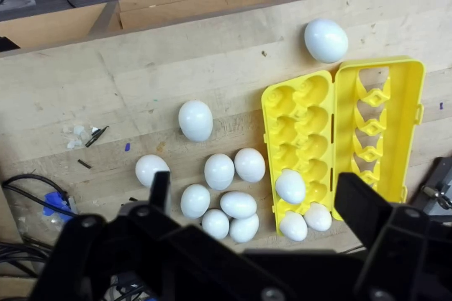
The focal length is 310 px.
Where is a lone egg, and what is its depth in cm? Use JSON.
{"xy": [326, 41], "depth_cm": 38.5}
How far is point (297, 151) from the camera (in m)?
0.480
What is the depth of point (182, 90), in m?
0.414
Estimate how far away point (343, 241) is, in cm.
65.2
